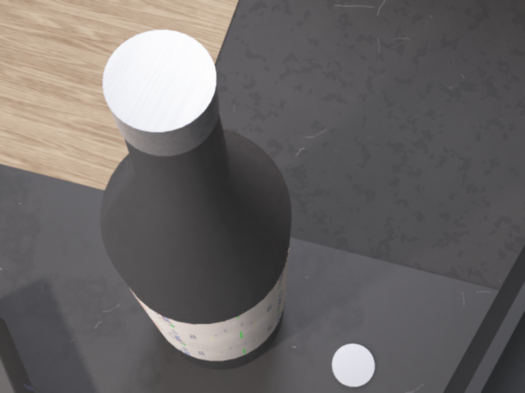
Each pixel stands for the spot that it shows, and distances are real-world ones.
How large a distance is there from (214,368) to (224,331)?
0.395 ft

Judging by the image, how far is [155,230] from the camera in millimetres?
286

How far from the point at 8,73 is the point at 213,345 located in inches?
45.74

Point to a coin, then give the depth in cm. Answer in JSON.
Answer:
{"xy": [353, 365], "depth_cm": 49.0}

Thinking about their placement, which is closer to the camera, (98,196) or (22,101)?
(98,196)

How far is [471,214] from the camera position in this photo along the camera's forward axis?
20.63 inches

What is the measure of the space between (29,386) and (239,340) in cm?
15.0

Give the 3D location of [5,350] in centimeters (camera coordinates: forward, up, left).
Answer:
(46.5, -8.7, 14.4)

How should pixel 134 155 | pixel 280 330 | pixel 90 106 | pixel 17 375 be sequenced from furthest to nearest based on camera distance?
1. pixel 90 106
2. pixel 280 330
3. pixel 17 375
4. pixel 134 155

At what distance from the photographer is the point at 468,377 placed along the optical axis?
1.400 feet

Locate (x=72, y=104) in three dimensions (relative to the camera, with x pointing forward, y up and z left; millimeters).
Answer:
(1427, 159, 327)

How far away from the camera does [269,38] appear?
566mm

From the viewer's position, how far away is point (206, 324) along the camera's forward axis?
1.148ft

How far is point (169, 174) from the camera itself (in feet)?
0.806

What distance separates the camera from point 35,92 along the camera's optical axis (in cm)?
143.5

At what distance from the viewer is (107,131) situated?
4.625 ft

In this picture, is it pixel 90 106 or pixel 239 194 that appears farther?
pixel 90 106

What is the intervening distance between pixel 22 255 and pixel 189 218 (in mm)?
270
